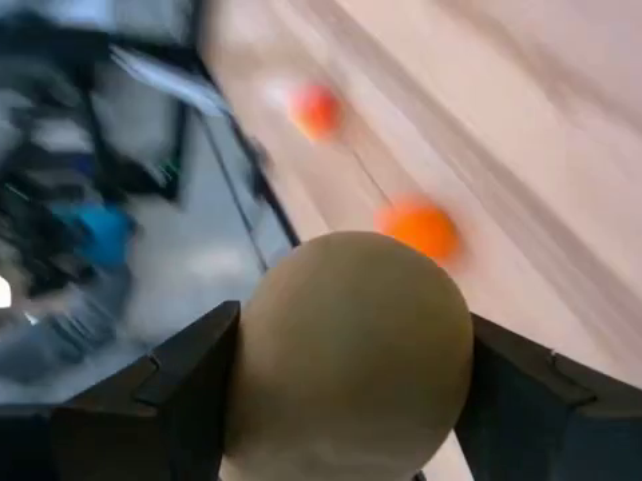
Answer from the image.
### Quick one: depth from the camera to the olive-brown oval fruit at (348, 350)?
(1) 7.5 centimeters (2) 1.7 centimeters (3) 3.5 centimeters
1

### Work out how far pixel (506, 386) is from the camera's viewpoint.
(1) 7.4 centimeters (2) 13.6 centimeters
1

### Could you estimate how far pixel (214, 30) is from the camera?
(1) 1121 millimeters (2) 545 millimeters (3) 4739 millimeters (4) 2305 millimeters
2

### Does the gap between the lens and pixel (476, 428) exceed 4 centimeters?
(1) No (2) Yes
2

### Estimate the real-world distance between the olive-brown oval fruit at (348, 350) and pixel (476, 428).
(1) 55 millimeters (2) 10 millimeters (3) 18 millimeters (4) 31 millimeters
4

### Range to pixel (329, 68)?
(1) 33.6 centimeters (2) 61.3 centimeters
1

